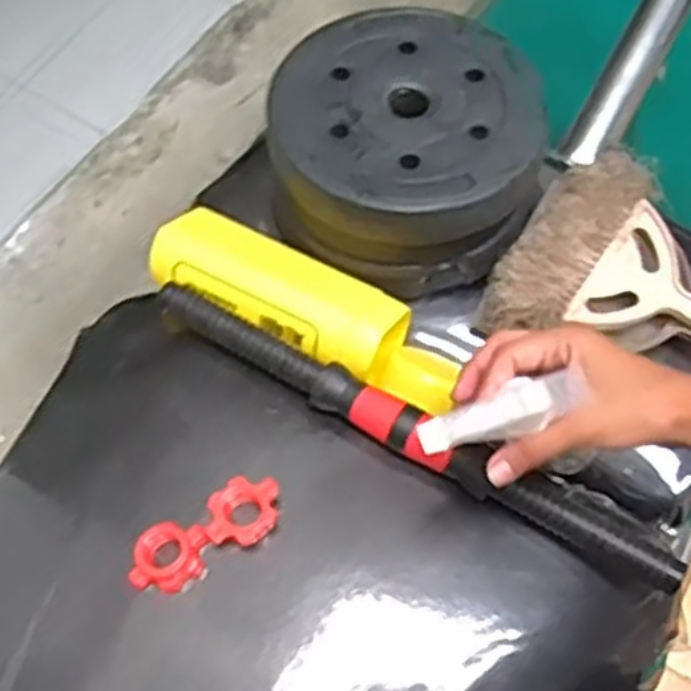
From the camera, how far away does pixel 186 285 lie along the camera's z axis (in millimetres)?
670

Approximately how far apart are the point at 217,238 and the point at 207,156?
846 millimetres

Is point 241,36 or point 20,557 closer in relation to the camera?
point 20,557

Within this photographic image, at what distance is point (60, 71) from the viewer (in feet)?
6.984

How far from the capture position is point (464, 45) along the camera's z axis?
0.686 metres

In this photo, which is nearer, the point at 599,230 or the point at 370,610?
the point at 599,230

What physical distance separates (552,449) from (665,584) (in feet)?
0.479

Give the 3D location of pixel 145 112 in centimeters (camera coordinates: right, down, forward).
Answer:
(-31.1, -36.2, 153.8)

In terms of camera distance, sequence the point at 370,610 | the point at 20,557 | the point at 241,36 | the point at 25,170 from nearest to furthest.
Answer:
the point at 20,557, the point at 370,610, the point at 241,36, the point at 25,170

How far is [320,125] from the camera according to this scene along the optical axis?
64.1 cm

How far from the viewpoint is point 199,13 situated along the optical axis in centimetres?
225.7

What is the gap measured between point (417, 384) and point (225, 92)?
3.458 ft

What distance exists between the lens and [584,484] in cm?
64.4

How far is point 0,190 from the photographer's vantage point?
1.763 meters

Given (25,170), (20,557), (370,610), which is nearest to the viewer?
(20,557)

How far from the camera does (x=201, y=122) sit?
1.527 metres

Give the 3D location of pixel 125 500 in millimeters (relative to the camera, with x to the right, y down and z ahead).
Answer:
(-150, 107, 644)

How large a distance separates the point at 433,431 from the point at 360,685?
48.3 centimetres

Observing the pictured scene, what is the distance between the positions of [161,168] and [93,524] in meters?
0.938

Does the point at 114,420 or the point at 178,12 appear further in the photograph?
the point at 178,12

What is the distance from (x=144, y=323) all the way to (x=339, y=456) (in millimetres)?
171

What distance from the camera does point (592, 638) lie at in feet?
1.904

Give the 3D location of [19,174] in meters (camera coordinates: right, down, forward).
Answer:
(-0.583, -0.302, 1.771)
